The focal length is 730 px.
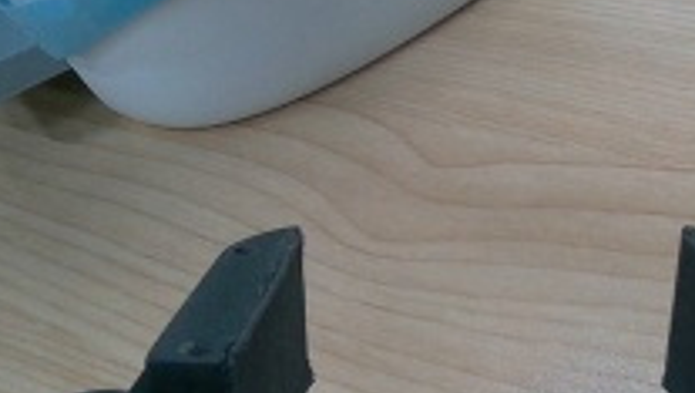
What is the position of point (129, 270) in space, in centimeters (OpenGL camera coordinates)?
(-5.2, -1.8, -18.3)

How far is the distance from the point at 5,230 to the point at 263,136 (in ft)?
0.242

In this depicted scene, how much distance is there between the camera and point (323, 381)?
5.73 inches

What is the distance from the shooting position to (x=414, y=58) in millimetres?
209

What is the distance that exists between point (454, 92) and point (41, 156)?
0.123m

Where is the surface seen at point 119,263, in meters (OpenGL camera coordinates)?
(-0.055, -0.017, -0.186)

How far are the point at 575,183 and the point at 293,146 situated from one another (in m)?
0.076

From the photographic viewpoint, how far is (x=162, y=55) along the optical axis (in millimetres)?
188

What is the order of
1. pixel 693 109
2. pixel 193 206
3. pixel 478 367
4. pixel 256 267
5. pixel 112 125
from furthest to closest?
pixel 112 125 > pixel 193 206 > pixel 693 109 > pixel 478 367 > pixel 256 267

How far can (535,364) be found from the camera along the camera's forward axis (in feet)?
0.440

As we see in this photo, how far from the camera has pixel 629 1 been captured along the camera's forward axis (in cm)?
20.0

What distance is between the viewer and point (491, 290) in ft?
0.487

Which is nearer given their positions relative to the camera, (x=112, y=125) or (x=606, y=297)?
(x=606, y=297)

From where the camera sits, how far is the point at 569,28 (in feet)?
0.655

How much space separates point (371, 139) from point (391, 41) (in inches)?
1.31

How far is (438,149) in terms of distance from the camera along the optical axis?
181 millimetres

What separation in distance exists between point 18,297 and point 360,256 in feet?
0.285

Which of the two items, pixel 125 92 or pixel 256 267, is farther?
pixel 125 92

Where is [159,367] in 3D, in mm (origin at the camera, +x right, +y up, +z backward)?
(-18, -16, -70)

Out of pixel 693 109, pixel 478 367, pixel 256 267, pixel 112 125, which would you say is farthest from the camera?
pixel 112 125

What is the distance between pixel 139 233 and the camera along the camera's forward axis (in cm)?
19.1

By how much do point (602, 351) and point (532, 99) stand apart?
7.5 cm
